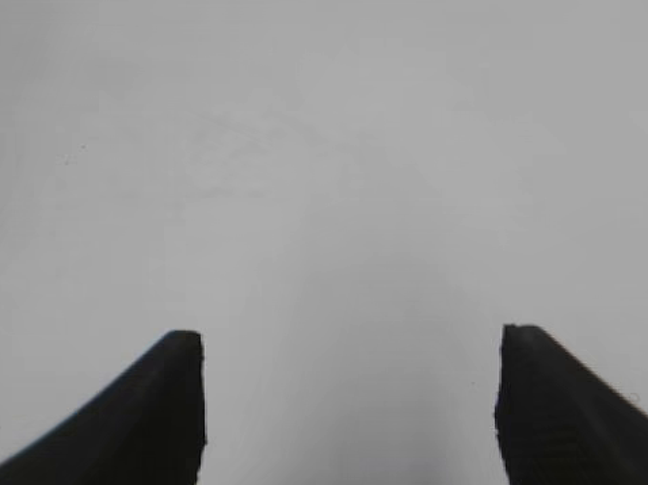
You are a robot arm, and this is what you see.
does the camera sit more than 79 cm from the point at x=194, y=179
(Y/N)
N
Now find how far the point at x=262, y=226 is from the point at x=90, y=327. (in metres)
0.118 m
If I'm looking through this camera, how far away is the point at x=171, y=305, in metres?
0.394 m
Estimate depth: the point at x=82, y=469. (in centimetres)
7.8 cm
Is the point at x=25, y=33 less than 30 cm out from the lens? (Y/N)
N
